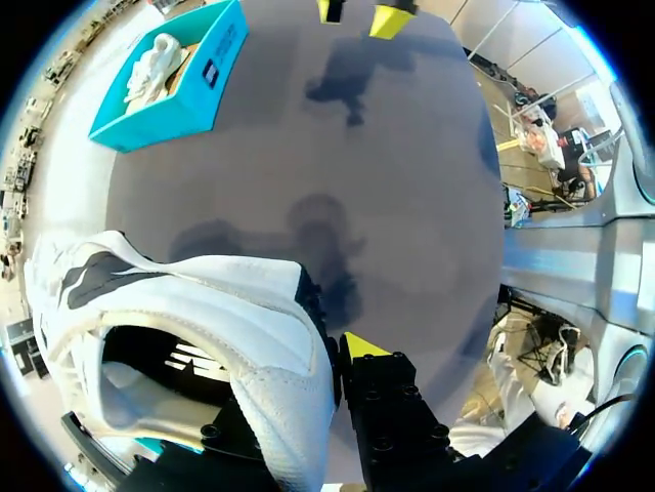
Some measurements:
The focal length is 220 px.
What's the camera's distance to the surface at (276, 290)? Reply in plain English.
The surface at (276, 290) lies at roughly 9.9 centimetres from the camera.
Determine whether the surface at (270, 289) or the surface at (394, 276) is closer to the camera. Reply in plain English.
Comparing the surface at (270, 289) and the surface at (394, 276), the smaller distance from the camera belongs to the surface at (270, 289).
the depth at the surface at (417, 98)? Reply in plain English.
Along the camera's viewing axis, the surface at (417, 98) is 35.2 centimetres out.
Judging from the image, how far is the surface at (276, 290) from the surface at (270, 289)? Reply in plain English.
Between the surface at (276, 290) and the surface at (270, 289), the distance is 0.3 centimetres.
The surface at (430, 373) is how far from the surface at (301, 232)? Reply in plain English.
The direct distance between the surface at (301, 232) and the surface at (430, 373) works out to 40.5 centimetres.
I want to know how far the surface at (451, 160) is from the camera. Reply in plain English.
The z-distance from the camera to the surface at (451, 160) is 36.1 centimetres.
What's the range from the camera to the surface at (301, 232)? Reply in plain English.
The surface at (301, 232) appears at a camera distance of 35.5 centimetres.
